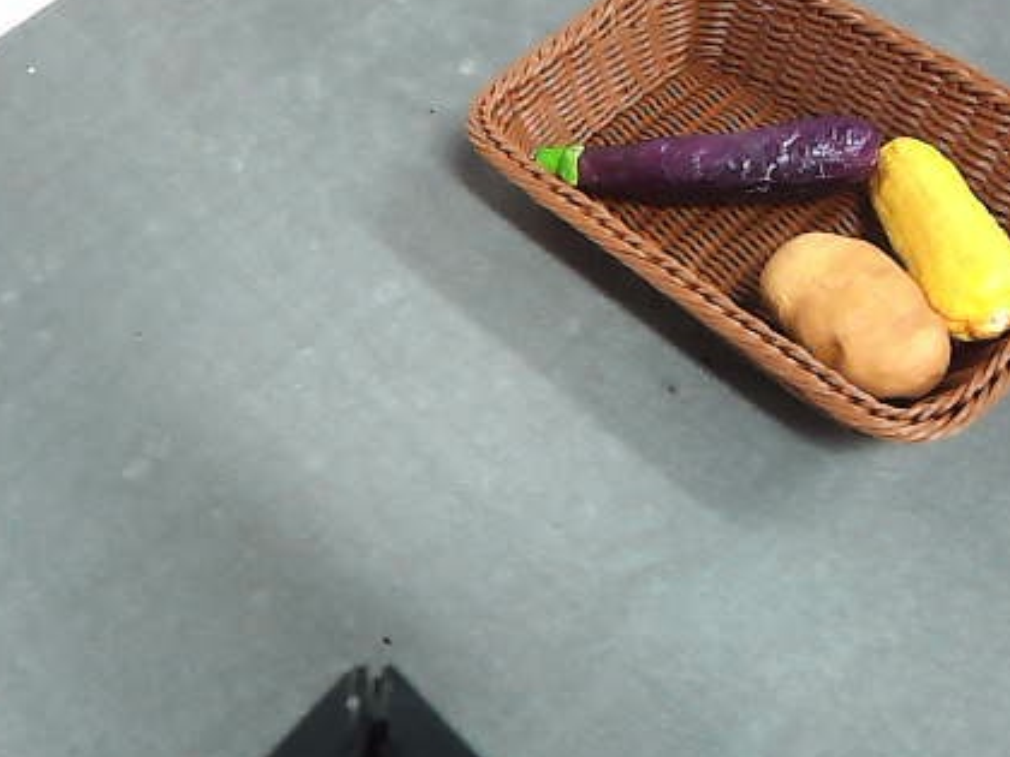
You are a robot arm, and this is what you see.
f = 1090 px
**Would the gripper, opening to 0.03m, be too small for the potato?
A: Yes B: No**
A: Yes

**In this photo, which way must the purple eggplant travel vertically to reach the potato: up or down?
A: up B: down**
B: down

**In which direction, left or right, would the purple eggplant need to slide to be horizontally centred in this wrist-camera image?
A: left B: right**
A: left

